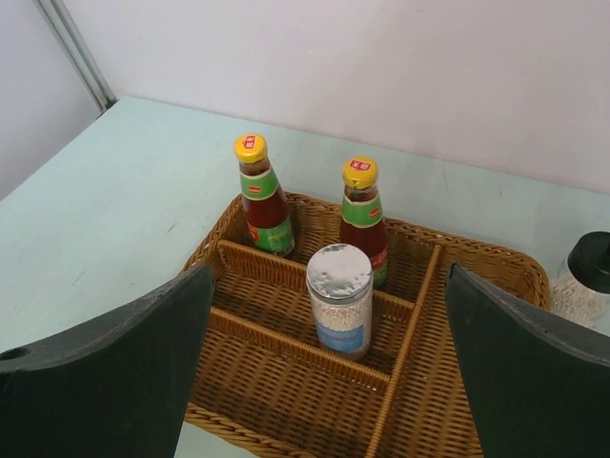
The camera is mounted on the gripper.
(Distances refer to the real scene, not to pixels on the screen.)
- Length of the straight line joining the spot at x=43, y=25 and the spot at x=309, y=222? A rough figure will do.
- About 626 mm.
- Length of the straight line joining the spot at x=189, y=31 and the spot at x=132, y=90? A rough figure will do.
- About 240 mm.
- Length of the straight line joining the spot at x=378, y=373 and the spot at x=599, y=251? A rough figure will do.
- About 251 mm.
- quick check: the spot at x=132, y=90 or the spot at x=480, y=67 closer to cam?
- The spot at x=480, y=67.
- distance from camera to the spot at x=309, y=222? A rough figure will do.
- About 564 mm.
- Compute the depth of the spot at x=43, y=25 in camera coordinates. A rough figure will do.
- About 762 mm.
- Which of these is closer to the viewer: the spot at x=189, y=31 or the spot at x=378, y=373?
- The spot at x=378, y=373.
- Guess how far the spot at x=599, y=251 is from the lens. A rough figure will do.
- About 387 mm.
